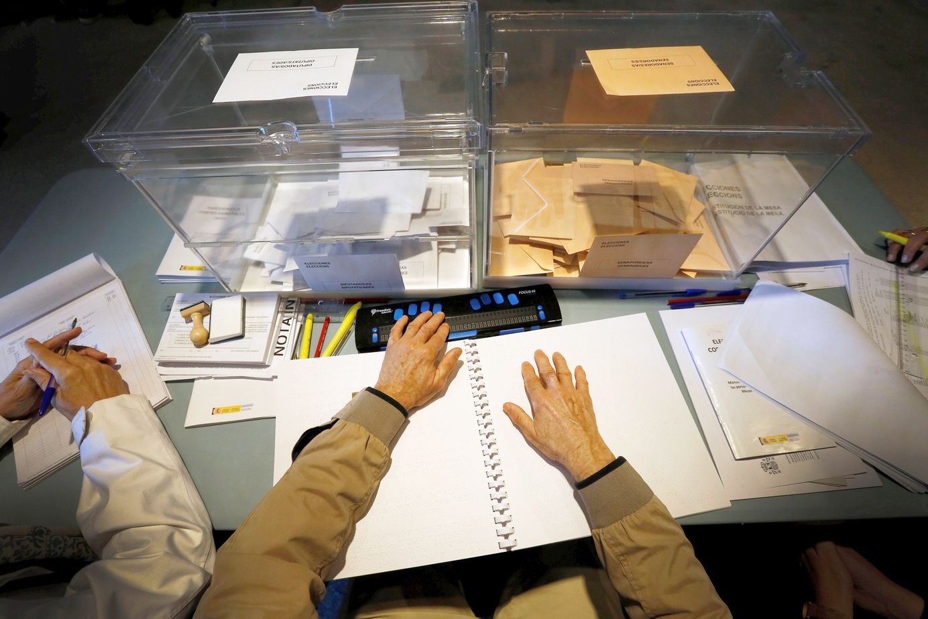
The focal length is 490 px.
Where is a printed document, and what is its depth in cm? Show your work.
Pixel: (768, 467)
Opposite edges: (661, 313), (813, 491)
Apparent size = √((813 − 661)² + (491 − 313)²) = 234 px
Real size ≈ 26.3 cm
Distance from the camera = focal length × real size / apparent size = 490 × 26.3 / 234 = 55.1 cm
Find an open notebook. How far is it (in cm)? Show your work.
Pixel: (489, 455)
Opposite edges: (277, 477), (693, 421)
Apparent size = √((693 − 277)² + (477 − 421)²) = 420 px
Real size ≈ 48.1 cm
Distance from the camera = focal length × real size / apparent size = 490 × 48.1 / 420 = 56.1 cm
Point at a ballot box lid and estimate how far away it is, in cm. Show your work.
Pixel: (669, 123)
Opposite edges: (485, 70), (858, 117)
Apparent size = √((858 − 485)² + (117 − 70)²) = 376 px
Real size ≈ 47.8 cm
Distance from the camera = focal length × real size / apparent size = 490 × 47.8 / 376 = 62.3 cm
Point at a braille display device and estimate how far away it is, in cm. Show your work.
Pixel: (464, 314)
Opposite edges: (355, 328), (558, 306)
Apparent size = √((558 − 355)² + (328 − 306)²) = 204 px
Real size ≈ 27.5 cm
Distance from the camera = focal length × real size / apparent size = 490 × 27.5 / 204 = 66.1 cm
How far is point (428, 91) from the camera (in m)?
0.61
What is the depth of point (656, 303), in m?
0.68
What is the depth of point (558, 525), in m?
0.52
